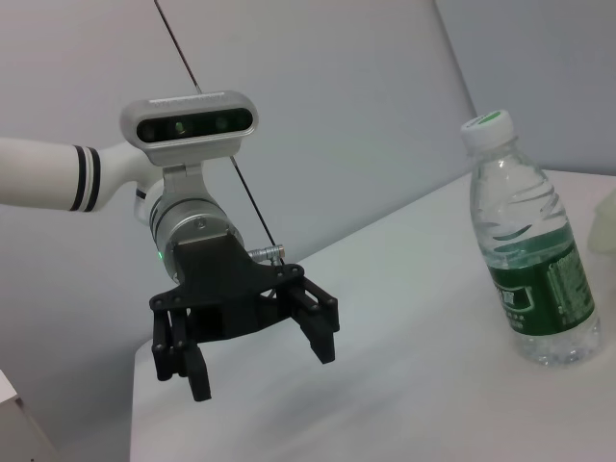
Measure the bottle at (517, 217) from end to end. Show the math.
True size ≈ 17.9 cm
Endpoints: (484, 116), (566, 363)
Size in pixels = √((566 - 484)² + (363 - 116)²) = 260 px
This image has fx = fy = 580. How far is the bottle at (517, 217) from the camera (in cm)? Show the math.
Depth = focal length × true size / size in pixels = 580 × 17.9 / 260 = 39.9 cm
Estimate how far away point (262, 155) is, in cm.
83.4
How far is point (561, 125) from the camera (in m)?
0.728
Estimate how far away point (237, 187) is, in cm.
83.4
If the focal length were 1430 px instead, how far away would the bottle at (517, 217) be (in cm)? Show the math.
Depth = focal length × true size / size in pixels = 1430 × 17.9 / 260 = 98.4 cm
